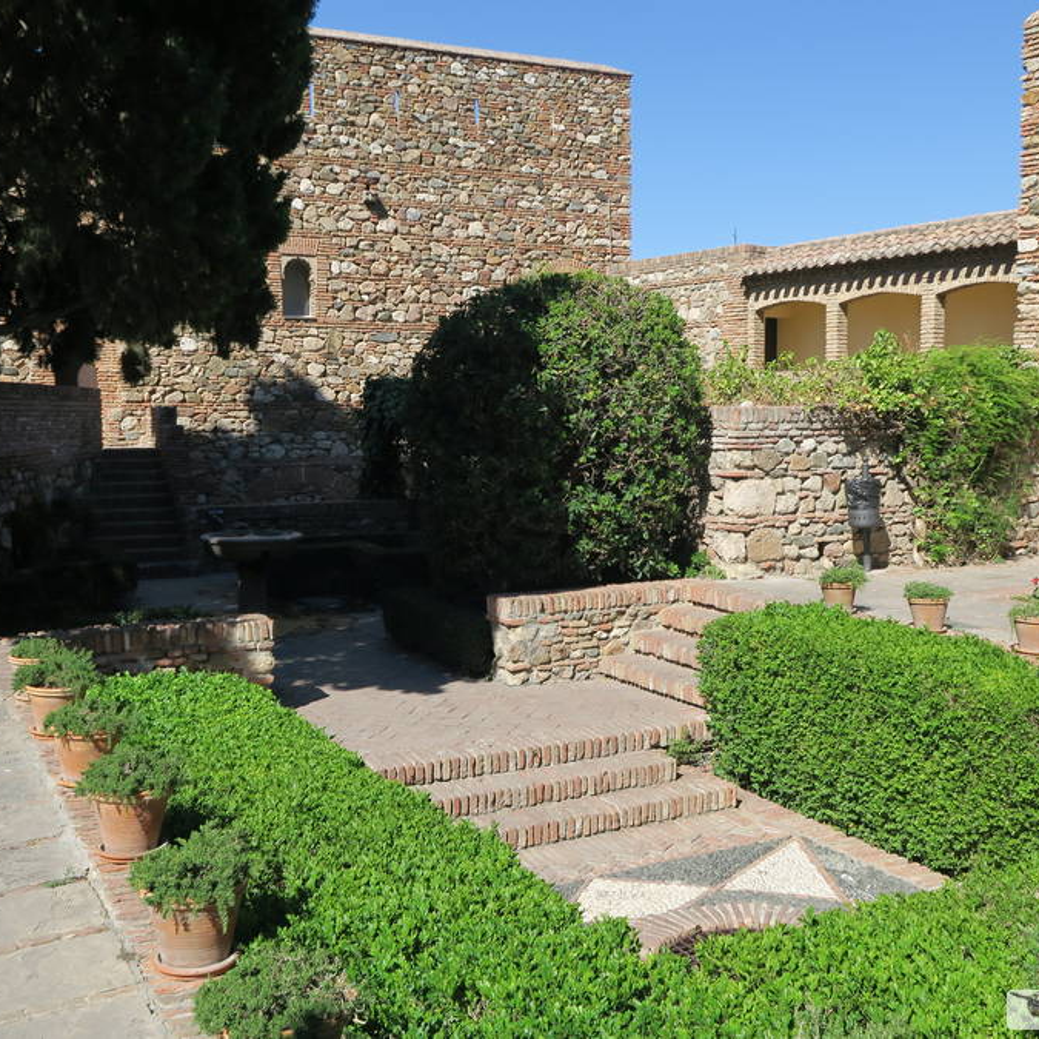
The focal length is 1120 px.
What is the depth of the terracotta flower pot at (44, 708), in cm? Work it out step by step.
Edges: (48, 687), (48, 738)
Physical span ≈ 26.8 cm
Span in pixels = 738 - 687 = 51 px
Depth = focal length · physical span / span in pixels = 1120 · 26.8 / 51 = 588.5 cm
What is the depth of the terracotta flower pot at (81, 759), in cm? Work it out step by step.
Edges: (55, 748), (111, 748)
Physical span ≈ 25.7 cm
Span in pixels = 111 - 55 = 56 px
Depth = focal length · physical span / span in pixels = 1120 · 25.7 / 56 = 514.0 cm
